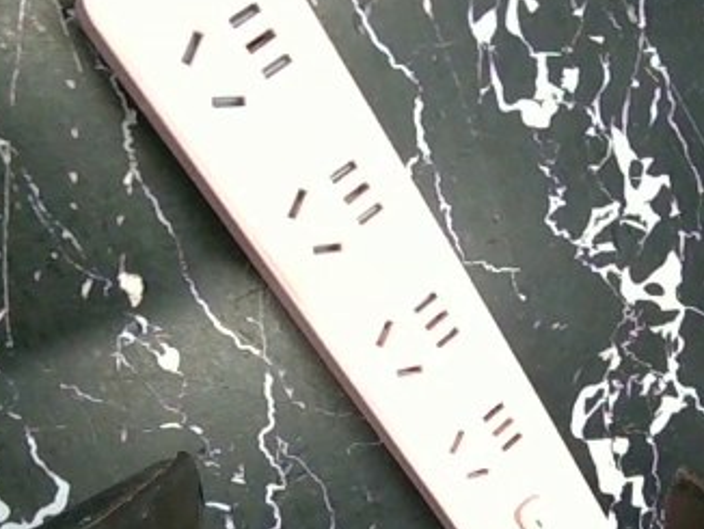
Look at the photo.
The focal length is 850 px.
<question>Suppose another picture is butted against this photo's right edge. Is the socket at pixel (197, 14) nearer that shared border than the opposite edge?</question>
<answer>no</answer>
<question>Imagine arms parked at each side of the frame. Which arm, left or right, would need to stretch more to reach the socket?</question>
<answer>right</answer>
